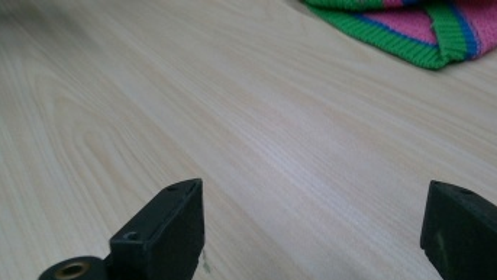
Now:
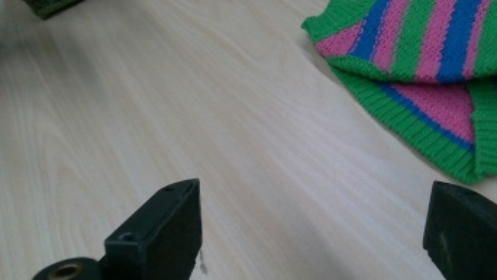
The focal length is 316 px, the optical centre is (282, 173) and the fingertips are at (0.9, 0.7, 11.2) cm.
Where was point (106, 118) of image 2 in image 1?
[101, 58]
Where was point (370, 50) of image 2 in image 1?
out of view
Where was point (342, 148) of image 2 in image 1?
[328, 58]
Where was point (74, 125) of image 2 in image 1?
[68, 66]
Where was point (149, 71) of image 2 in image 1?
[141, 24]
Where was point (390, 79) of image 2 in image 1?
[362, 6]
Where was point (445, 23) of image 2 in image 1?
out of view
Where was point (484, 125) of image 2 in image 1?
[443, 28]
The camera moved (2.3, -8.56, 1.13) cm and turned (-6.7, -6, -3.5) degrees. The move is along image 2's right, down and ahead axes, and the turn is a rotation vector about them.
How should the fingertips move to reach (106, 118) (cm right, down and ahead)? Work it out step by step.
Match in image 1: (101, 58)
Lens distortion: small
With the camera's turn undone = (101, 58) rotated by (6.7, 6, 3.5) degrees = (143, 11)
Parallax in y = 11 - 118 = -107 px
Pixels from centre = 11 - 173 = -162 px
Depth = (focal length × move down - pixels from centre × move ahead) / parallax = (316 × (-8.56) - (-162) × 1.13) / (-107) = (-2704.96 - (-183.06)) / (-107) = -2521.9 / (-107) = 23.6 cm
Right of the camera = (x - centre x) × depth / focal length = (106 - 282) × 23.6 / 316 = -13.1 cm
Down from the camera = (y - centre y) × depth / focal length = (118 - 173) × 23.6 / 316 = -4.1 cm
Offset = (right, down, depth) - fingertips = (-13.1, -4.1, 23.6) - (0.9, 0.7, 11.2) = (-14.0, -4.8, 12.4) cm
Between the fingers? no
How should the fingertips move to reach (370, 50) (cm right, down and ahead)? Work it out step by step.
Match in image 1: out of view, so can't triangulate
Depth ≈ 21.0 cm
Right of the camera = (x - centre x) × depth / focal length = (370 - 282) × 21.0 / 316 = 5.8 cm
Down from the camera = (y - centre y) × depth / focal length = (50 - 173) × 21.0 / 316 = -8.2 cm
Offset = (right, down, depth) - fingertips = (5.8, -8.2, 21.0) - (0.9, 0.7, 11.2) = (4.9, -8.9, 9.8) cm
Between the fingers? no
